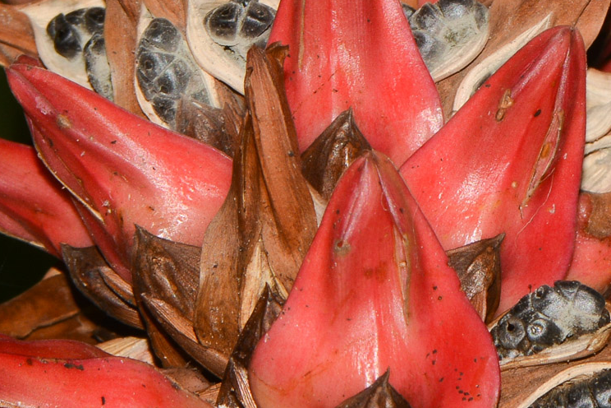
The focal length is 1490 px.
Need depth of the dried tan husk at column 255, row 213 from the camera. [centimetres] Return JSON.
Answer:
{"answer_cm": 15.9}
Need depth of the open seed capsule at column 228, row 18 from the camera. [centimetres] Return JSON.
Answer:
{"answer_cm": 17.3}
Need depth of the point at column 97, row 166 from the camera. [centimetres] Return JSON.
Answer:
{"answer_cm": 16.7}
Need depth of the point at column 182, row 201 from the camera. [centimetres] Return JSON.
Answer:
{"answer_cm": 16.7}
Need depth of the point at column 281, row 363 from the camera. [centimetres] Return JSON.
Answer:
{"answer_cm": 15.4}
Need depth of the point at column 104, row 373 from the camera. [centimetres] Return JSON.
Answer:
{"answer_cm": 16.1}
